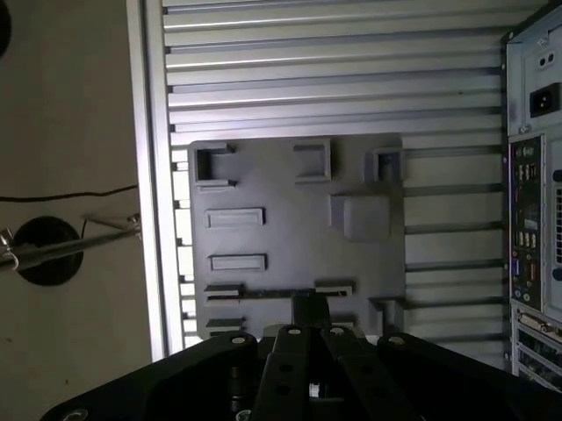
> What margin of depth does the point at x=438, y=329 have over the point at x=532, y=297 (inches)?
1.9 inches
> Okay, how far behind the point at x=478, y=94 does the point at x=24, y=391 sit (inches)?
33.0 inches
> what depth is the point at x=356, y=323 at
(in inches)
14.0 inches
